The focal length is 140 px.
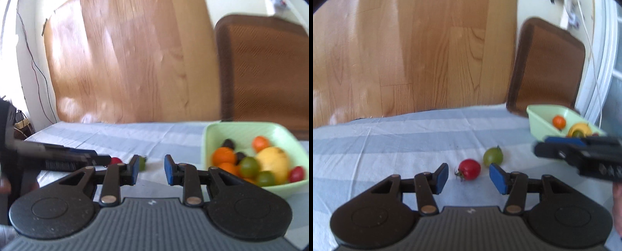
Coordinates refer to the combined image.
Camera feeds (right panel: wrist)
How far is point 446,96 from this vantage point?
0.375m

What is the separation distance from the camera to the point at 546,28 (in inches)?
11.66

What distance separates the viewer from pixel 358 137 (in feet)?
0.756

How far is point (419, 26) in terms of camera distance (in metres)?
0.250

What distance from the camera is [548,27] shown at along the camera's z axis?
29.3cm

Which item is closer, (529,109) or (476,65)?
(529,109)

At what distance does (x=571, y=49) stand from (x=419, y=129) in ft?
1.827

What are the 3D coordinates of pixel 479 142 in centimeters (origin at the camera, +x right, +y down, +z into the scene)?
(1.6, 1.8, 26.0)

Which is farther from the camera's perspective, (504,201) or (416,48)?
(416,48)

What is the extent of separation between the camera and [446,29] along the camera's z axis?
27.4cm

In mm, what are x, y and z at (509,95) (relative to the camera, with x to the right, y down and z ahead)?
(116, -114, 420)

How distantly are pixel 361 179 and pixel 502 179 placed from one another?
0.617 feet

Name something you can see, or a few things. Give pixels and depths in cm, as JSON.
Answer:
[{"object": "small round red tomato", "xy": [469, 169], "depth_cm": 17.5}]

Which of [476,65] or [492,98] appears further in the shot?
[492,98]

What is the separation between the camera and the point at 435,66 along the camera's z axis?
32.1cm

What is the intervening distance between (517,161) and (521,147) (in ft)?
0.142

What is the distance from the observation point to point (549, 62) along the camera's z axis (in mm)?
376

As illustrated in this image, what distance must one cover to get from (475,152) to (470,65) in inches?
9.13
